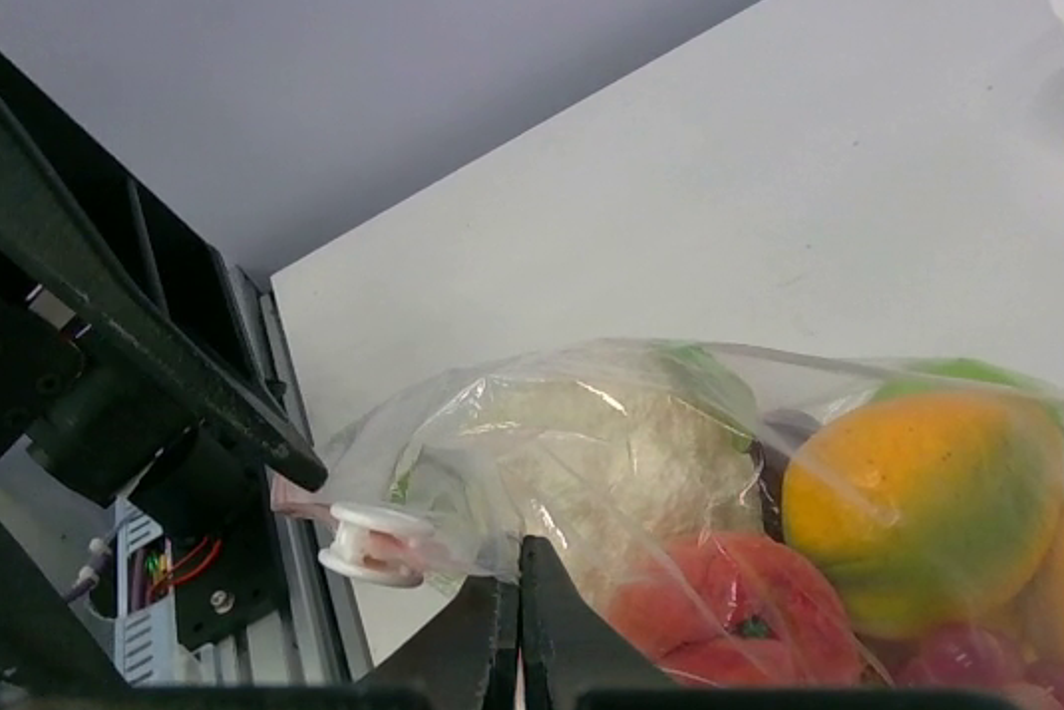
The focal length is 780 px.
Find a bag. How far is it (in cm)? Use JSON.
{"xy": [780, 520], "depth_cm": 22.5}
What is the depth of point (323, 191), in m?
0.714
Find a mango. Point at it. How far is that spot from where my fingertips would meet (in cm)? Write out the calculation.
Where the fingertips would meet: pixel (519, 552), depth ≈ 14.9 cm
Mango: pixel (925, 500), depth ≈ 20.4 cm
Ahead = object depth − fingertip depth = 20.4 − 14.9 = 5.5 cm
Right of the fingertips ≈ 10.6 cm
Down from the fingertips ≈ -0.6 cm
Total distance = √(ahead² + right² + down²) = √(5.5² + 10.6² + (-0.6)²) = 12.0 cm
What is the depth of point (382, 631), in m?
0.415
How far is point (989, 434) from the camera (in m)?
0.211
